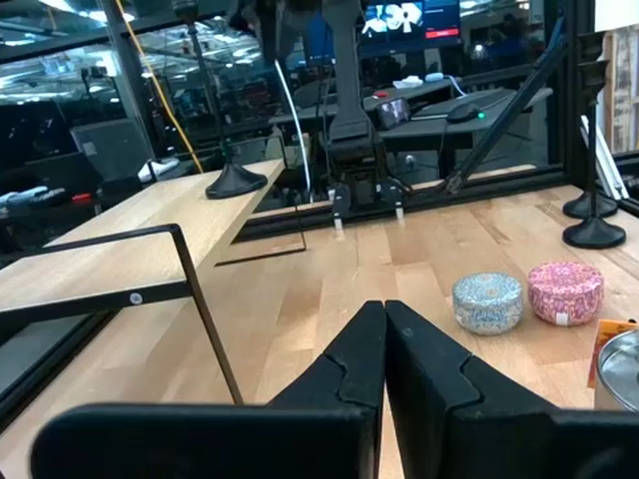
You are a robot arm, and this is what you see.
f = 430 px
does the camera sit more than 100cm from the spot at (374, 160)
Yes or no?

No.

